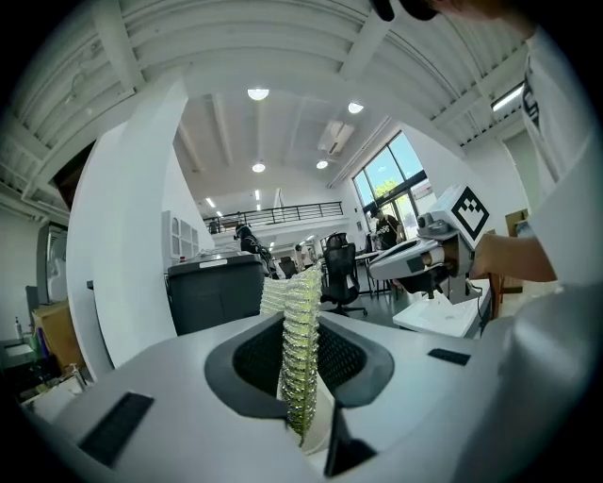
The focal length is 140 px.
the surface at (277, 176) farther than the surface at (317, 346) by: 553 cm
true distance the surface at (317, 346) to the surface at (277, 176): 629 cm
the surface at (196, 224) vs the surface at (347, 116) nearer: The surface at (196, 224)
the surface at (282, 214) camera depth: 588 cm
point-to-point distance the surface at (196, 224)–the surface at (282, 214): 378 cm
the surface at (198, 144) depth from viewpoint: 362 cm
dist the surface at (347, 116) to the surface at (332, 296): 530 cm
